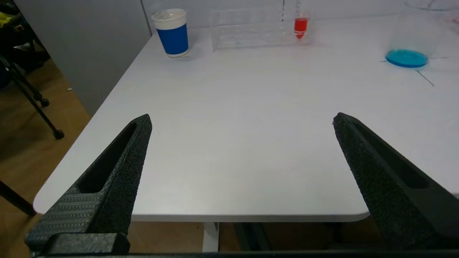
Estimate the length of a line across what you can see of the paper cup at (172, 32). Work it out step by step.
True size ≈ 6.4 cm
Edges: (159, 35), (186, 30)
Apparent size = √((186 − 159)² + (35 − 30)²) = 27 px
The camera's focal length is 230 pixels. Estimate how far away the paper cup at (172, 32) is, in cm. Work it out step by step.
Distance = focal length × true size ÷ apparent size = 230 × 6.4 ÷ 27 = 54.5 cm
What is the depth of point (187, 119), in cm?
38.9
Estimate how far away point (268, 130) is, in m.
0.35
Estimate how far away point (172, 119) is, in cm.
39.3
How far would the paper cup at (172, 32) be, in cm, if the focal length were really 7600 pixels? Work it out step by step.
Distance = focal length × true size ÷ apparent size = 7600 × 6.4 ÷ 27 = 1801.5 cm
